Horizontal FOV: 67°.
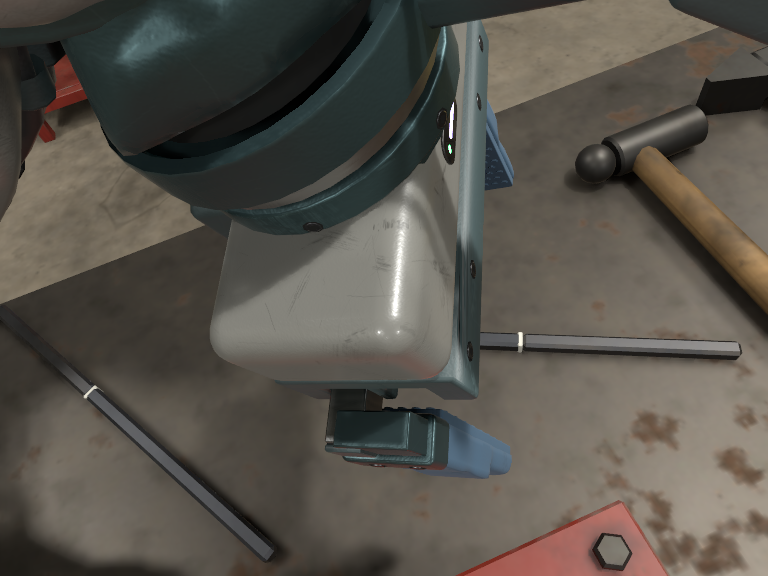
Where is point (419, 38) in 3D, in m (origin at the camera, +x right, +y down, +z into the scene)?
(0.006, -0.040, 0.091)

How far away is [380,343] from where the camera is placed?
0.339ft

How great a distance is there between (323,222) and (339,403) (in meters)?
0.052

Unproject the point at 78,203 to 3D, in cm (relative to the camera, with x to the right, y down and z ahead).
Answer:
(-96.4, -26.7, 182.2)

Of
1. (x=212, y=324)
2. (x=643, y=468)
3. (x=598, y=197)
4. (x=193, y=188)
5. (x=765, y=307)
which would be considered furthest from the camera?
(x=598, y=197)

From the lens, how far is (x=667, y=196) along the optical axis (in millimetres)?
412

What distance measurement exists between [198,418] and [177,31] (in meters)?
0.352

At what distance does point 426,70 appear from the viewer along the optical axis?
10.2 centimetres

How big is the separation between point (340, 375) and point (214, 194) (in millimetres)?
47

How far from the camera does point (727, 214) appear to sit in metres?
0.418

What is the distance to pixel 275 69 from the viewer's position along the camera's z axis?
8.2 centimetres

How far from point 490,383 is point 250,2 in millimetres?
326

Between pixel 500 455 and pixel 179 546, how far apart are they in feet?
0.780

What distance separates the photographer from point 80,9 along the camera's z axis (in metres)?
0.066

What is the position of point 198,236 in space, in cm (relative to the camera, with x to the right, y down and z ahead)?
(-15.5, -4.3, 48.4)

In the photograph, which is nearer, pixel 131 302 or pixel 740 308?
pixel 740 308

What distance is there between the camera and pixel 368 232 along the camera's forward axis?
110 mm

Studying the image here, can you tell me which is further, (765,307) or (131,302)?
(131,302)

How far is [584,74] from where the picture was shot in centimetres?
181.1

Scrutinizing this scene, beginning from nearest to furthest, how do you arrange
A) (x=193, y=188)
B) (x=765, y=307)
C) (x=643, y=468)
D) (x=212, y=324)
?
(x=193, y=188), (x=212, y=324), (x=643, y=468), (x=765, y=307)

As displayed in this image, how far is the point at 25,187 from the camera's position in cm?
190.6

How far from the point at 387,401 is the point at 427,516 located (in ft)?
0.248

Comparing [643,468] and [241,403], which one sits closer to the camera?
[643,468]
